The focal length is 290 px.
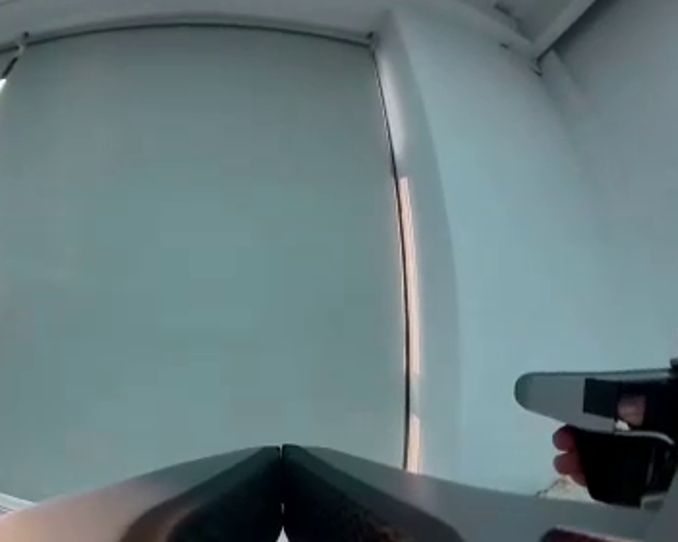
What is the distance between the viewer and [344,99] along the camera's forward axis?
1.347m

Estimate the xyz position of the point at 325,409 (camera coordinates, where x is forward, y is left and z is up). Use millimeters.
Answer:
(970, 37, -495)

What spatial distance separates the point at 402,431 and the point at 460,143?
1194mm

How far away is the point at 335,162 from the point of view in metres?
1.229

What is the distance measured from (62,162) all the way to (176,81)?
62.1 cm

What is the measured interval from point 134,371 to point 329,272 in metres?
0.785

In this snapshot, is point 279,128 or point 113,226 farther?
point 279,128

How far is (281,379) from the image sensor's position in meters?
0.947

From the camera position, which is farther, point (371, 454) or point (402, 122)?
point (402, 122)

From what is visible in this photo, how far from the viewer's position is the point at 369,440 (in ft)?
3.251

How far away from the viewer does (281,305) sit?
1009 mm

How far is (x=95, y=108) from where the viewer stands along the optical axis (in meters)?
0.950

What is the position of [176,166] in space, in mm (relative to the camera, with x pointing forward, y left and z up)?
(1007, 614, 425)

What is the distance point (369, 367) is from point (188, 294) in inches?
28.04

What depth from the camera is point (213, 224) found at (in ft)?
3.281

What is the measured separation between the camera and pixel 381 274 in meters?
1.166

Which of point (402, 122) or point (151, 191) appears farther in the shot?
point (402, 122)

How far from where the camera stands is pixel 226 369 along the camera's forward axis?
2.937 ft

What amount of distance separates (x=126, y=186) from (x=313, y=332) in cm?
91.4

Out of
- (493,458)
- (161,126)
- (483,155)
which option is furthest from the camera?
(483,155)

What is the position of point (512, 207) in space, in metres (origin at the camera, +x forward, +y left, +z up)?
(1.216, -0.755, 0.283)

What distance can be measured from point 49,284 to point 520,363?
176.1 centimetres

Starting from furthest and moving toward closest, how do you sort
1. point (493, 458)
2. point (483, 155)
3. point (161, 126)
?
point (483, 155), point (161, 126), point (493, 458)
